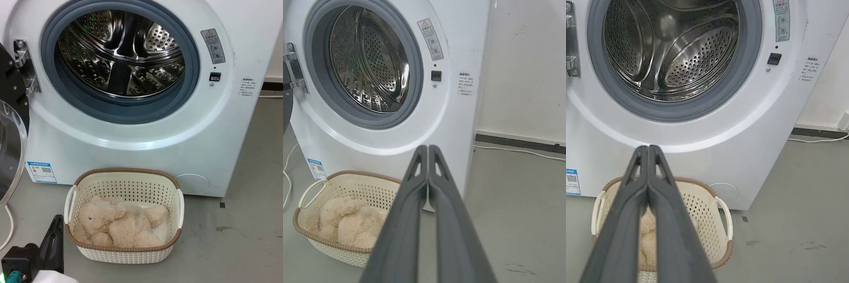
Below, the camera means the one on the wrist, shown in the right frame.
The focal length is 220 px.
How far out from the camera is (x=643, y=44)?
71.0 centimetres

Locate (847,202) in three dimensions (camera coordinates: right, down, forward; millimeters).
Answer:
(503, 225, 910)

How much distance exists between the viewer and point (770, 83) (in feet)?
1.626

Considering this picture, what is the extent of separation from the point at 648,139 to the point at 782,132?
1.047 feet

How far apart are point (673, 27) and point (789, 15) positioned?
424 millimetres

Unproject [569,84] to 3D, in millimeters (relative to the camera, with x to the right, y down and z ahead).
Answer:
(-294, -124, 408)

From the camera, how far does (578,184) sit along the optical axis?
55.5 centimetres

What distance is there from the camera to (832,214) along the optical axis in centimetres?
84.6

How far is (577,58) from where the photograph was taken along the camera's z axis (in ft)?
1.258

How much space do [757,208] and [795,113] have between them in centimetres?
38.6

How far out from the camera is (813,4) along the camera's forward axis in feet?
1.323

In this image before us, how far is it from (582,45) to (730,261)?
0.636 metres

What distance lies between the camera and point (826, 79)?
110.2 centimetres

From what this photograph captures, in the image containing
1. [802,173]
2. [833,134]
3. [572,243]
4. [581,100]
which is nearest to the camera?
[581,100]

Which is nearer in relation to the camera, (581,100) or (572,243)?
(581,100)

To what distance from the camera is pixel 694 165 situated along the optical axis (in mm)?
573

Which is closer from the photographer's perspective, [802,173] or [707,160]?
[707,160]

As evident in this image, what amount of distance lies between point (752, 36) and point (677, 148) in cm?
29.0

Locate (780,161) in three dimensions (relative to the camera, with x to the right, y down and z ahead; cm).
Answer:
(30.8, 8.9, 103.7)

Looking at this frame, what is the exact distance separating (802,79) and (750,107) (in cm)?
11.2

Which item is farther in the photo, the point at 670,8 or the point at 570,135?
the point at 670,8

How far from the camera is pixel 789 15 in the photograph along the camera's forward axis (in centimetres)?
42.2

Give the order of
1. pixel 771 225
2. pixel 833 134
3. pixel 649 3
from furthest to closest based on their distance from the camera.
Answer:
pixel 833 134, pixel 771 225, pixel 649 3
